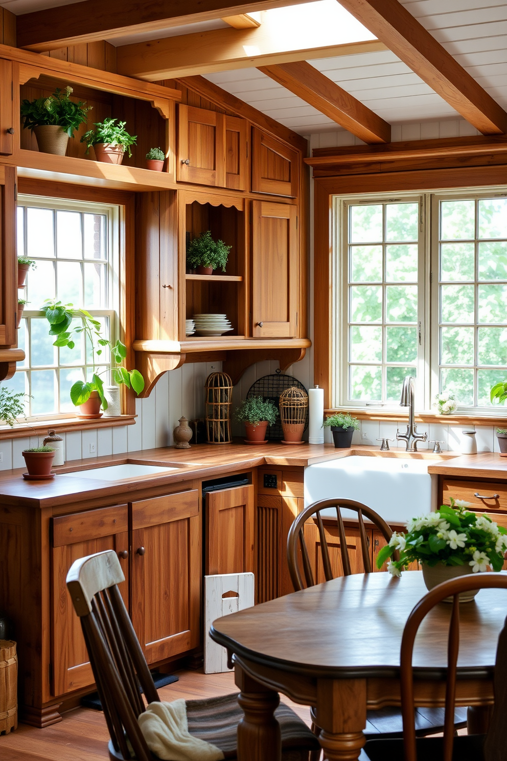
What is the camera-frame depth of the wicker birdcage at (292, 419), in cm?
524.6
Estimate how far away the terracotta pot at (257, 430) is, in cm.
522.7
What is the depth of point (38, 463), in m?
3.836
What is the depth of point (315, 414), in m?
5.203
